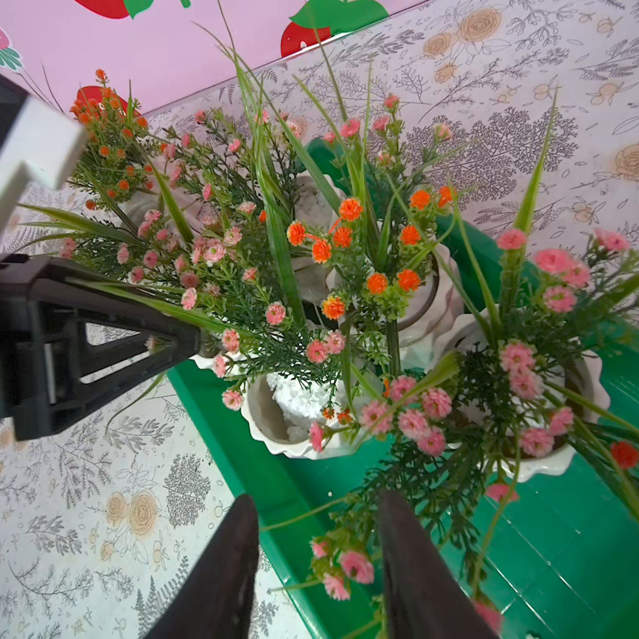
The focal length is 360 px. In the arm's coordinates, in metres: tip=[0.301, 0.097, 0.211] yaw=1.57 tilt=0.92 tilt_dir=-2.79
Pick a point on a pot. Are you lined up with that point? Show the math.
Pot: at (461, 338)
Going straight down, the gripper lands at: (428, 486)
Gap right in the image ≈ 0.039 m
Gap up in the image ≈ 0.079 m
Image right, in the arm's axes = (cos(yaw), sin(yaw)) = (cos(1.57), sin(1.57)) = (0.001, 1.000)
Image up, in the arm's axes = (-sin(yaw), cos(yaw)) = (-1.000, 0.001)
Move = gap right × image right + gap up × image up = 0.039 × (0.001, 1.000) + 0.079 × (-1.000, 0.001) = (-0.079, 0.039) m
Goal = tip + move = (0.301, 0.097) + (-0.079, 0.039) = (0.222, 0.136) m
Distance to move = √((-0.079)² + 0.039²) = 0.088 m
Lined up (within 0.02 m)? 0.088 ≥ 0.02, so no
